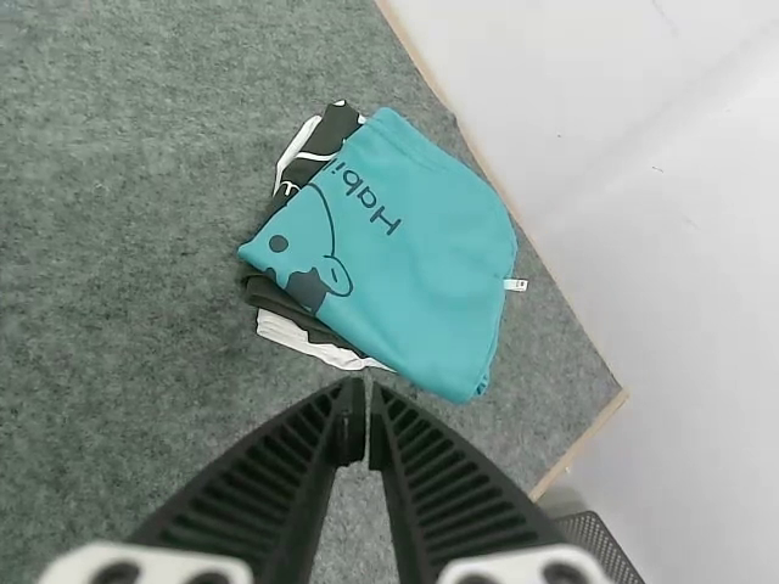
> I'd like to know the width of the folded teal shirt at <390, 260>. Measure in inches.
5.5 inches
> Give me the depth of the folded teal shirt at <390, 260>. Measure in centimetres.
31.7 centimetres
